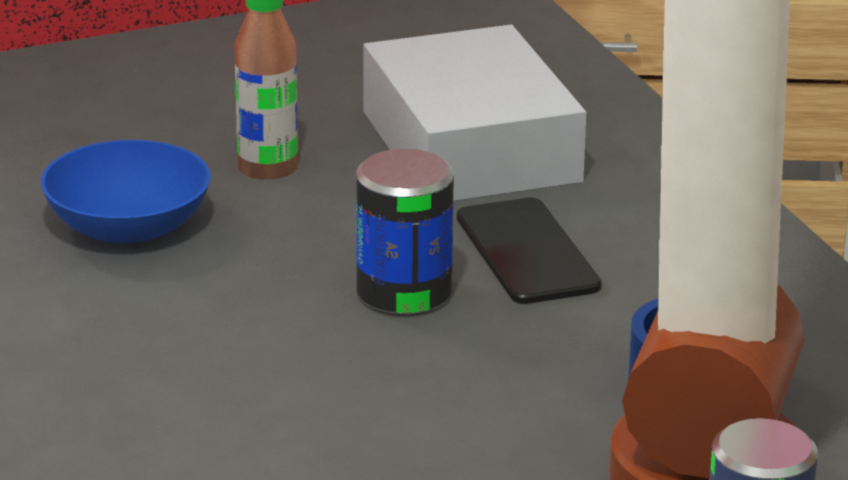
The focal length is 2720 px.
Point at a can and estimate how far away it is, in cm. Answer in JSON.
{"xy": [404, 231], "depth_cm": 204.4}
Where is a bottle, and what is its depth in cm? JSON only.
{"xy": [266, 93], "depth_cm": 223.9}
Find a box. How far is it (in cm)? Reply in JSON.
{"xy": [476, 109], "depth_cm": 224.7}
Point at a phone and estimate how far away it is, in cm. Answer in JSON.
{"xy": [528, 250], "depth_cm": 215.9}
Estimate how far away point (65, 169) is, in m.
2.22
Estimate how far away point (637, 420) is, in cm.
181.5
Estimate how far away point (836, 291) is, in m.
2.12
